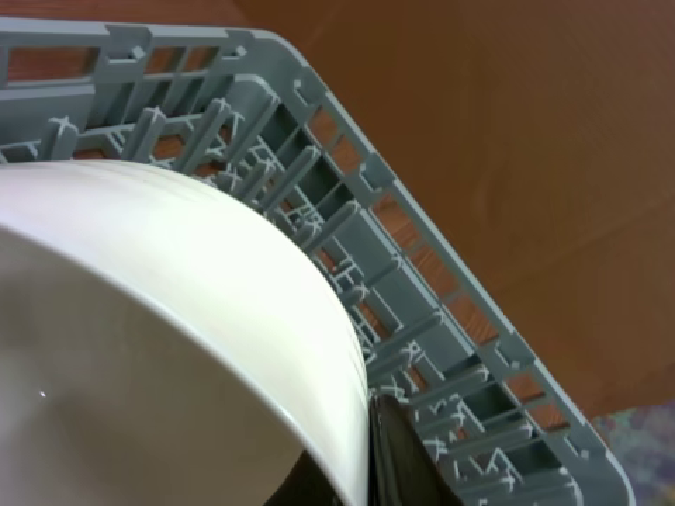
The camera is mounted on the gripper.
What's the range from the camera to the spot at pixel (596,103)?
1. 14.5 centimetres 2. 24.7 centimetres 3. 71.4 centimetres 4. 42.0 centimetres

4

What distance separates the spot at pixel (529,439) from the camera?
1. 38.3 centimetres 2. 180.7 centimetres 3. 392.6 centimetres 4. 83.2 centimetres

1

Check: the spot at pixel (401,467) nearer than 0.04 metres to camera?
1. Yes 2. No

2

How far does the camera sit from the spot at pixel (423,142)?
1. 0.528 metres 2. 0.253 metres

1

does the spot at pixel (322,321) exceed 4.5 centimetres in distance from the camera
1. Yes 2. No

1

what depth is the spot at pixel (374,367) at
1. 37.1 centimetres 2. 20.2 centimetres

1

